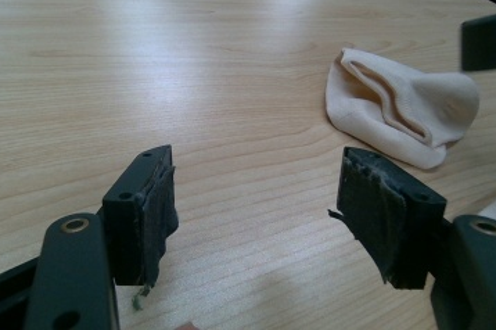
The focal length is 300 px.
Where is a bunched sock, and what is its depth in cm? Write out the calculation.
Location: (396, 107)
Edge pixels: (326, 94), (468, 127)
Span in pixels = sqrt((468 - 326)^2 + (127 - 94)^2) = 146 px
Physical span: about 9.6 cm
Depth = focal length * physical span / span in pixels = 300 * 9.6 / 146 = 19.7 cm
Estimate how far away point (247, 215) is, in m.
0.136
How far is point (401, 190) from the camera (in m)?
0.072
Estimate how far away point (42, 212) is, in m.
0.119
